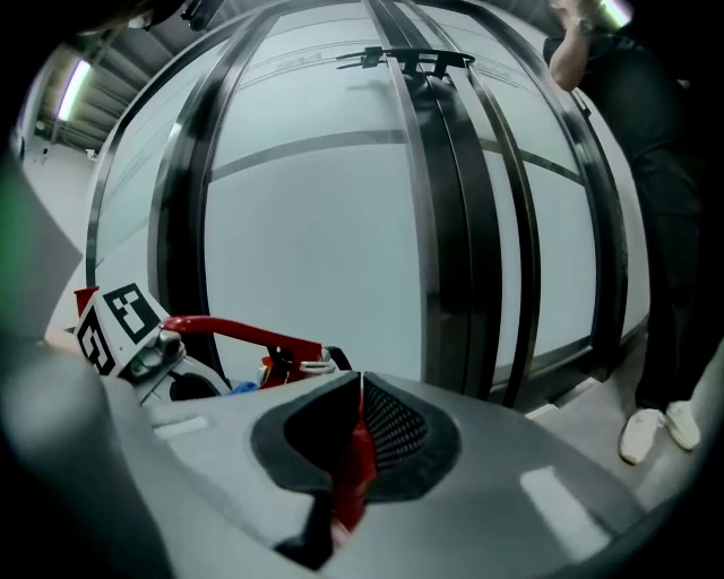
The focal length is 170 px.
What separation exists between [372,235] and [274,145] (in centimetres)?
39.1

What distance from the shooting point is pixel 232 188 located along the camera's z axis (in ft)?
1.236

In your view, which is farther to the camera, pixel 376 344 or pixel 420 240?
pixel 376 344

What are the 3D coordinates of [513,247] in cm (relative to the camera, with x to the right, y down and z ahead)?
(38.2, -10.5, 34.6)

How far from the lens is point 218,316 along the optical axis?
40.8 cm

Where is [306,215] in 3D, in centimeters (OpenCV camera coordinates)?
(-13.4, -17.2, 37.3)

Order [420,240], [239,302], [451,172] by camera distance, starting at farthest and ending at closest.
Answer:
[239,302] → [451,172] → [420,240]

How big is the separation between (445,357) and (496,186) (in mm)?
462

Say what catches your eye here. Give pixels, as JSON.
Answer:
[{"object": "red handle", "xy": [354, 459]}]

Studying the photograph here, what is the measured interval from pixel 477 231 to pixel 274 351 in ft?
1.462

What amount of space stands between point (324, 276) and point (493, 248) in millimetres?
411

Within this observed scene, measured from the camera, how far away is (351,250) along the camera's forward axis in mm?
374

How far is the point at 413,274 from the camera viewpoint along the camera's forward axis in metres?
0.368

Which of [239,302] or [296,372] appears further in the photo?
[239,302]

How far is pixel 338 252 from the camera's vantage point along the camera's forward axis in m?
0.375

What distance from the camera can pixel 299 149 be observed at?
36.1cm

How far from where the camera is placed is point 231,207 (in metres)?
0.381

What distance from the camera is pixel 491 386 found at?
1.230 feet
